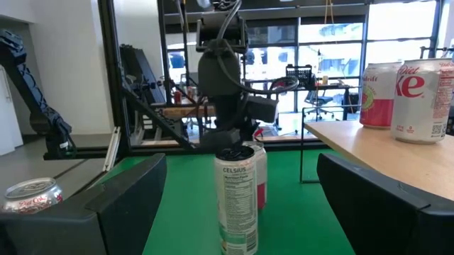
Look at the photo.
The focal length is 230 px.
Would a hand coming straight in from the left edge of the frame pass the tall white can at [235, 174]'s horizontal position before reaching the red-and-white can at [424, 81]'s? yes
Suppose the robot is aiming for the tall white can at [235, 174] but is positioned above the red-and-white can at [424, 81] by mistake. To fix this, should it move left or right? left
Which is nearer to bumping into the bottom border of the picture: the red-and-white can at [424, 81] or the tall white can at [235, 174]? the tall white can
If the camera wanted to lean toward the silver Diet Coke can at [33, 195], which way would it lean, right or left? left
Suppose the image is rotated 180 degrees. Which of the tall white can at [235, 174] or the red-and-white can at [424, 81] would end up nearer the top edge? the tall white can
